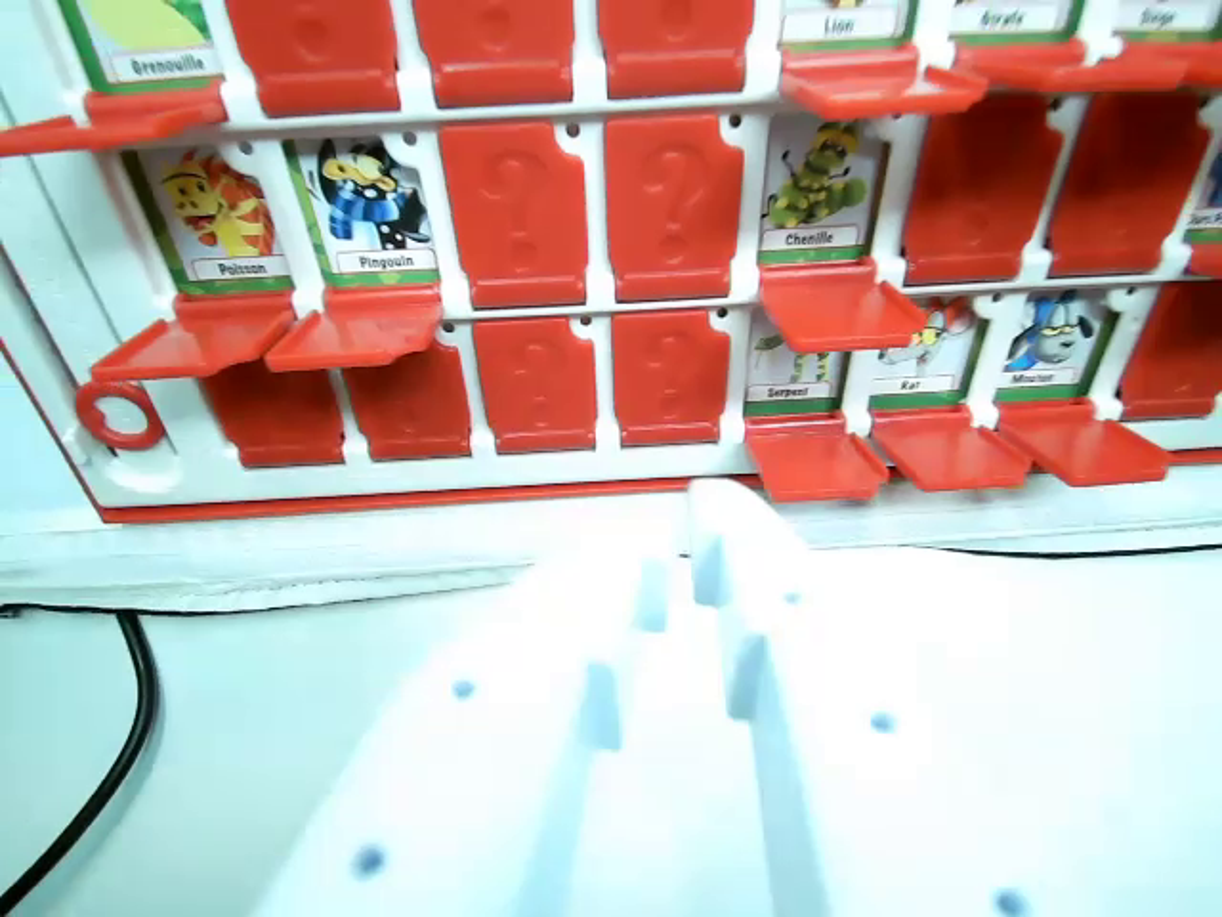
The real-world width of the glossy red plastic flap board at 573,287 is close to three centimetres.
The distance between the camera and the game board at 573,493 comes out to eighteen centimetres.
